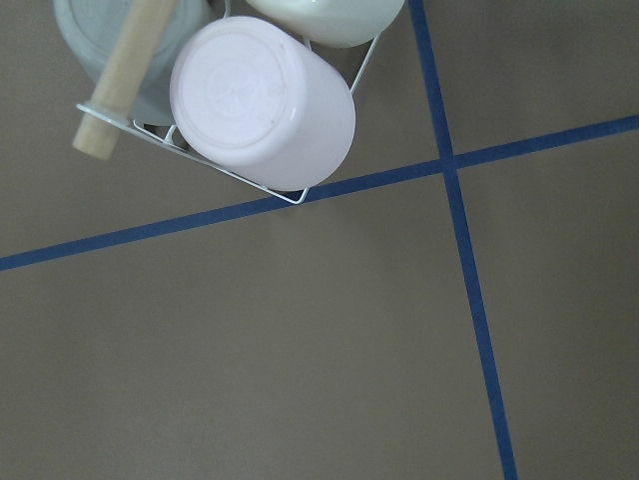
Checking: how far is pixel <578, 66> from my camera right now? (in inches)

12.8

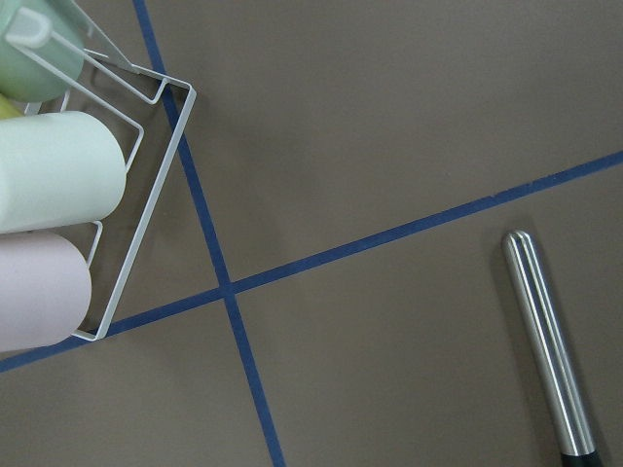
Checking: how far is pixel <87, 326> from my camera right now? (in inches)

14.9

